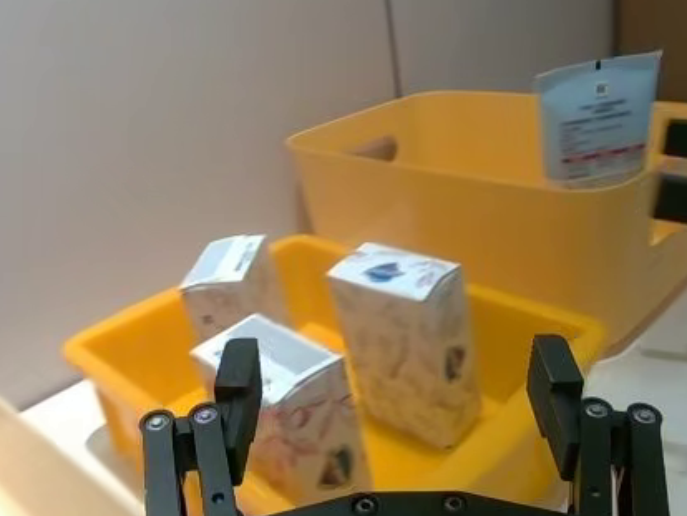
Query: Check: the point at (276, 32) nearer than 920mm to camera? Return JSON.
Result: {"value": true}
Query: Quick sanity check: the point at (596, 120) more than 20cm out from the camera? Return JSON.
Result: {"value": true}
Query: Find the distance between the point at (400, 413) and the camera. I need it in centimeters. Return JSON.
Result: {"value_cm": 35.3}
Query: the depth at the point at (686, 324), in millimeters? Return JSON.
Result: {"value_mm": 428}
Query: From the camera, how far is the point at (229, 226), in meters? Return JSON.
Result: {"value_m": 0.539}
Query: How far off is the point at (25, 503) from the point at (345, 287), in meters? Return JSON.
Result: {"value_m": 0.197}
